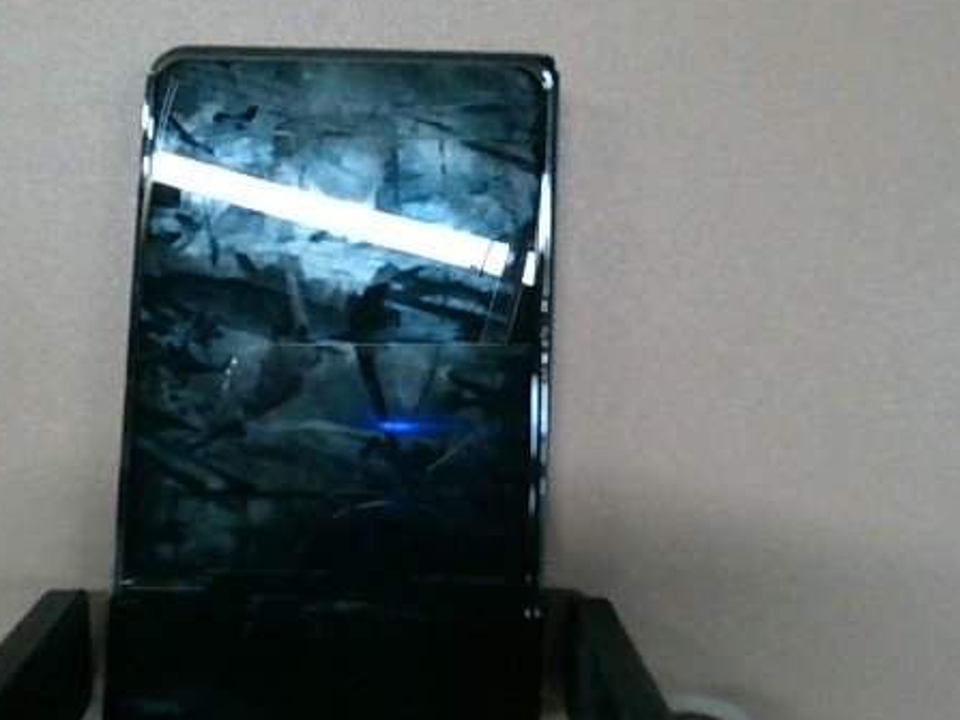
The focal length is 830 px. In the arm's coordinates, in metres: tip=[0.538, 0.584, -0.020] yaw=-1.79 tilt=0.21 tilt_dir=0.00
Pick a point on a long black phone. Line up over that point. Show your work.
Long black phone: pixel (333, 377)
Where the gripper would land: (335, 617)
Gap right in the image ~ 0.003 m
Gap up in the image ~ 0.047 m
Image right, in the arm's axes = (cos(yaw), sin(yaw)) = (cos(-1.79), sin(-1.79)) = (-0.217, -0.976)
Image up, in the arm's axes = (-sin(yaw), cos(yaw)) = (0.976, -0.217)
Move = gap right * image right + gap up * image up = 0.003 * (-0.217, -0.976) + 0.047 * (0.976, -0.217) = (0.045, -0.013) m
New position = tip + move = (0.538, 0.584) + (0.045, -0.013) = (0.583, 0.571) m
Distance to move = sqrt(0.045**2 + (-0.013)**2) = 0.047 m
Already lined up (within 0.02 m)? 0.047 >= 0.02, so no
